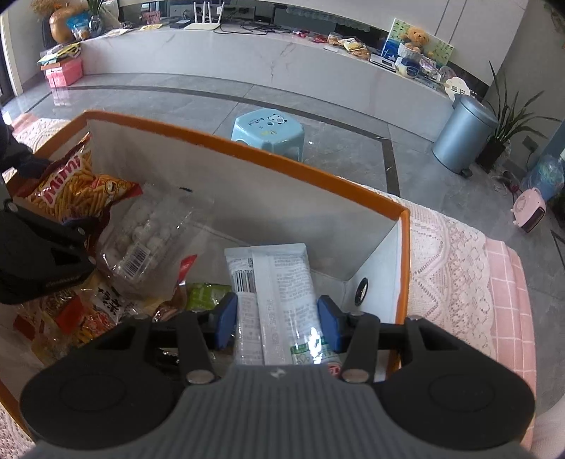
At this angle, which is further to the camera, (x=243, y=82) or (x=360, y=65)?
(x=243, y=82)

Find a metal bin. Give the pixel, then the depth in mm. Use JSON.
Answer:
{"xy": [462, 134], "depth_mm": 1010}

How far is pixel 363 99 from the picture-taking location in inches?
48.04

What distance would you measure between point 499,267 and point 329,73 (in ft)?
4.073

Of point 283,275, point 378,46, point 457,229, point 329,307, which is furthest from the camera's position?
point 378,46

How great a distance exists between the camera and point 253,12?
1123mm

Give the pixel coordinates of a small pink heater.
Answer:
[530, 208]

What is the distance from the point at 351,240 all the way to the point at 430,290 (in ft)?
0.454

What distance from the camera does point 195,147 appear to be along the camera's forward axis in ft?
0.583

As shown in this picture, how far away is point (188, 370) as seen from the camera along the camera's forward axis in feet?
0.191

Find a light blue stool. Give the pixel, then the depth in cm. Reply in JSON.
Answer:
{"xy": [268, 130], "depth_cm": 80.6}

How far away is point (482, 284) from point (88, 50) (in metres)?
2.252

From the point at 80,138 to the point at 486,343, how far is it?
493 millimetres

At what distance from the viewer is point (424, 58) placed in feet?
3.410

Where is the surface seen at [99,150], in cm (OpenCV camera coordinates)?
(-18.0, -8.7, 21.0)

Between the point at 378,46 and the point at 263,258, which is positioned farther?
the point at 378,46

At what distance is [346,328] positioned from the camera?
9.6cm

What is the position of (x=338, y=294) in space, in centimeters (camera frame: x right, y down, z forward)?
(5.5, 5.2, 23.6)

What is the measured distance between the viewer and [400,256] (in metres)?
0.144

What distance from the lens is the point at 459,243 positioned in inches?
12.05
